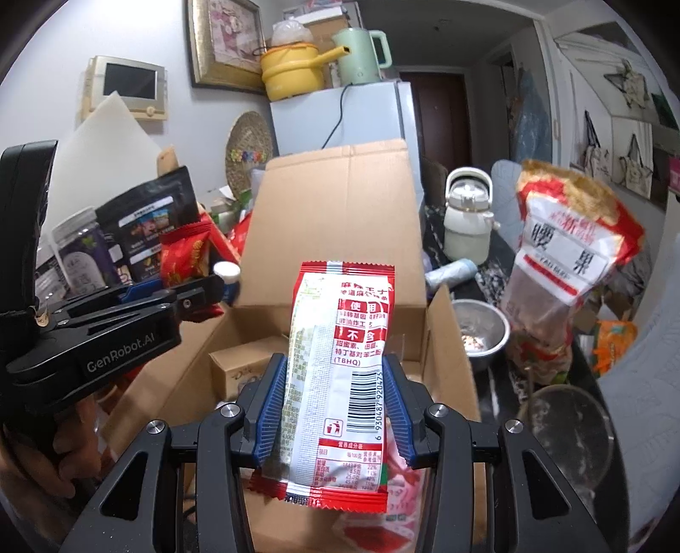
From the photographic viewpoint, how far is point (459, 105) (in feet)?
8.556

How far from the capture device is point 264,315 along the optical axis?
311 mm

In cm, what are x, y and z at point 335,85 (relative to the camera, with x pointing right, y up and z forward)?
(0.4, 83.7, 82.9)

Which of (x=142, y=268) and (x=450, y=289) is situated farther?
(x=450, y=289)

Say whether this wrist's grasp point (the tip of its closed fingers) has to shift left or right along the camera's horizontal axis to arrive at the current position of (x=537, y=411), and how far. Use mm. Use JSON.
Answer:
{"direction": "right", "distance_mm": 140}

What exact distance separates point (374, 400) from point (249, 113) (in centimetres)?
62.9

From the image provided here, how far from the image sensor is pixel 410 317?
0.896 feet

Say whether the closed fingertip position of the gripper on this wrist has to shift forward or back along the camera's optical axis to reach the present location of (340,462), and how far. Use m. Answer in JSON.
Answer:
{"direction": "back", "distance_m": 0.040}

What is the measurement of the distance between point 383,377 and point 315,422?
0.116ft

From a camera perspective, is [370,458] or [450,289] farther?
[450,289]

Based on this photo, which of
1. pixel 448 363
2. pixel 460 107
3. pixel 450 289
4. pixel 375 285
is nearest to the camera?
pixel 375 285

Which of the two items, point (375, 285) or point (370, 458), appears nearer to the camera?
point (370, 458)

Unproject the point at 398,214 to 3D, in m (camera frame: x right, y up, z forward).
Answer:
(0.077, 0.092, 0.301)

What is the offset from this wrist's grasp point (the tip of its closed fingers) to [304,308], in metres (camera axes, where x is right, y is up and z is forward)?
(-0.017, 0.027, 0.009)

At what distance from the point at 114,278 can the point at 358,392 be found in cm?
27.0

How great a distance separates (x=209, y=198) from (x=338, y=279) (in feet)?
2.124

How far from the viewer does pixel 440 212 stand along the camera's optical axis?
78.4cm

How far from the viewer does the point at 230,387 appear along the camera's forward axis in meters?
0.242

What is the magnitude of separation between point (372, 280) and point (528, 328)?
0.682ft

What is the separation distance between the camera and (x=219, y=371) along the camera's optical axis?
0.243 metres

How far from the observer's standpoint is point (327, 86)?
77.9 centimetres

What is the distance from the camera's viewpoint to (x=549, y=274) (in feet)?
0.653

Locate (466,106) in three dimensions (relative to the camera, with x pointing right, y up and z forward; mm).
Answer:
(1785, 2490, 2574)

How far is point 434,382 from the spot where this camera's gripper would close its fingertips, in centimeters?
11.6

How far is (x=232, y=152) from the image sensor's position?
1.570 ft

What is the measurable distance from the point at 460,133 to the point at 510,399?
3.793 metres

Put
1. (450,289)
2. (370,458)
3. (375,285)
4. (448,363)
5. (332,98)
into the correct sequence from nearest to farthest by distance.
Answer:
(370,458) < (375,285) < (448,363) < (450,289) < (332,98)
